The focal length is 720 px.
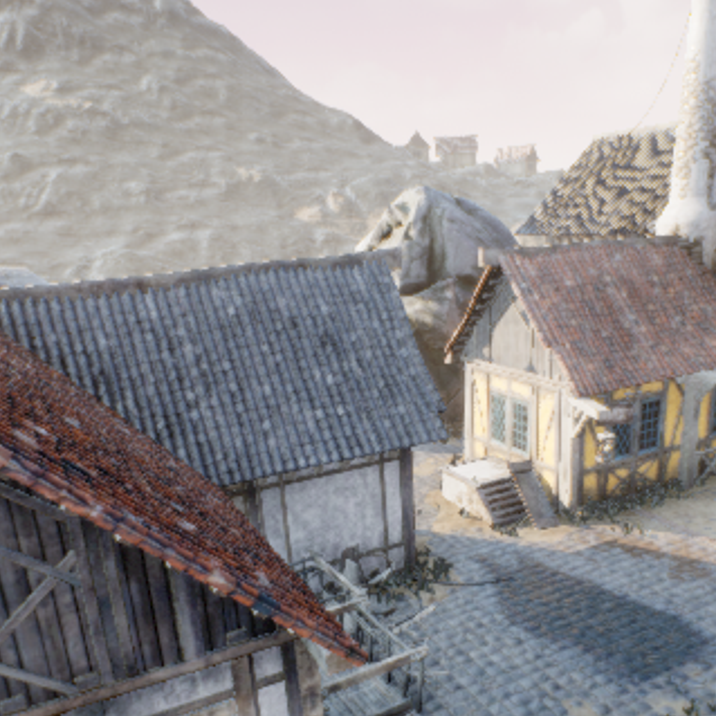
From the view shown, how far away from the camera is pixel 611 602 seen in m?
12.3

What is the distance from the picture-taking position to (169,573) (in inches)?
237

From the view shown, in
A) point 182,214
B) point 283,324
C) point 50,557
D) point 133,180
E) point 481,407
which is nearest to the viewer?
point 50,557

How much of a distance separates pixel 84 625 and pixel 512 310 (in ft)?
42.9

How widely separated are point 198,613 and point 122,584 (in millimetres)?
734

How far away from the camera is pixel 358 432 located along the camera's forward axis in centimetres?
1228

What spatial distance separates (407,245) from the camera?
24160 mm

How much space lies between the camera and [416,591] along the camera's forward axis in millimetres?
12690

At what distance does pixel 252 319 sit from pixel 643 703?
8.73 m

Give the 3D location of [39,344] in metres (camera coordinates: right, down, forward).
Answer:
(-4.99, -0.14, 11.48)

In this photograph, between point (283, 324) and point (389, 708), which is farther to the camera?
point (283, 324)

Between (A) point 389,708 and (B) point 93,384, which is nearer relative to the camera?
(A) point 389,708

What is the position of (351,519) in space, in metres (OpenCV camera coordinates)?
(-0.12, 3.08, 13.19)

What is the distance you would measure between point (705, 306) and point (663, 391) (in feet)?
9.37

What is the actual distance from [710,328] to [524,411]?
4.97 m

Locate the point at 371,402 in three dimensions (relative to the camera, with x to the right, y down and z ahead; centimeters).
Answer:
(24, 85, 1263)

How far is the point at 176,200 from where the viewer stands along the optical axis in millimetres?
75021

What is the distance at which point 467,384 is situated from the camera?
19.1m

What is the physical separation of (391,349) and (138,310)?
4489mm

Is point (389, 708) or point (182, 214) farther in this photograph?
point (182, 214)

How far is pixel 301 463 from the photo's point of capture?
38.2ft

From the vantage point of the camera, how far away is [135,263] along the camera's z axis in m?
57.7

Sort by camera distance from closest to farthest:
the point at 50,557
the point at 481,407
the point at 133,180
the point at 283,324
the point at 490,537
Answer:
the point at 50,557 < the point at 283,324 < the point at 490,537 < the point at 481,407 < the point at 133,180
